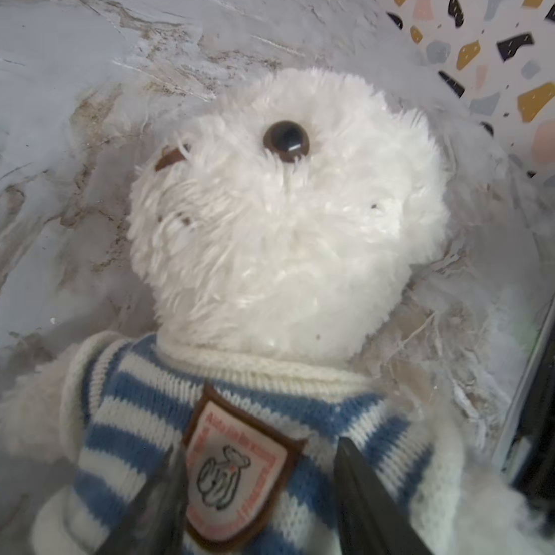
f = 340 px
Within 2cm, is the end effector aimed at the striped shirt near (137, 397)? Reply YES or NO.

NO

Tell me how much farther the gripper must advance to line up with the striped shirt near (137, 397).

Approx. 2.2cm.

